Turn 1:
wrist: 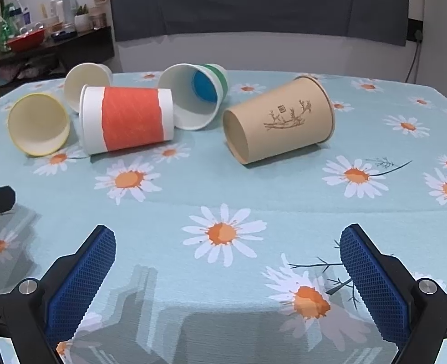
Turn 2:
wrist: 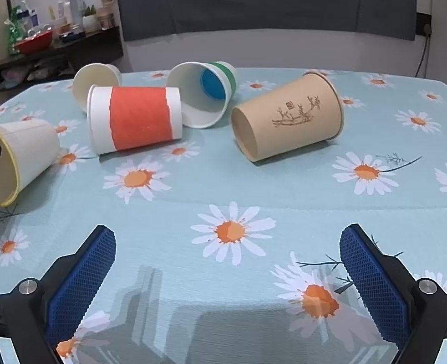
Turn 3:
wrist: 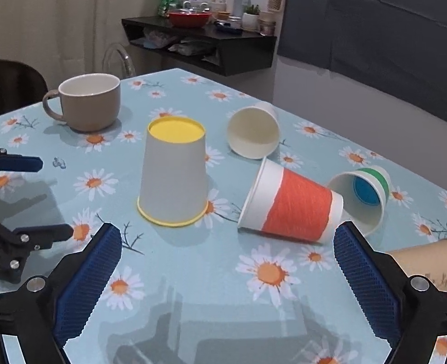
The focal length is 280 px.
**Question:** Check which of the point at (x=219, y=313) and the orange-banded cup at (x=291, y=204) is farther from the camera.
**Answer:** The orange-banded cup at (x=291, y=204).

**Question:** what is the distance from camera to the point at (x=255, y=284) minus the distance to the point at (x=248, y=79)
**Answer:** -94.8 cm.

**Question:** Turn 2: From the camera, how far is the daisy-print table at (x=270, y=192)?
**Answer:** 21.7 cm.

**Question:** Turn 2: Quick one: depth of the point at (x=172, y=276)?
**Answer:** 16.2 cm.

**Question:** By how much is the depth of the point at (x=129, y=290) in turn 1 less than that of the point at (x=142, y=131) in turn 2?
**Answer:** 10.2 cm.

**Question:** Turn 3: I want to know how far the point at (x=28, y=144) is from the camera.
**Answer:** 34.5 cm.

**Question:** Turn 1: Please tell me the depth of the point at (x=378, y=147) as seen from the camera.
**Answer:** 26.8 cm.

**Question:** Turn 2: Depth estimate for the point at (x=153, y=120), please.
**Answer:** 25.5 cm.

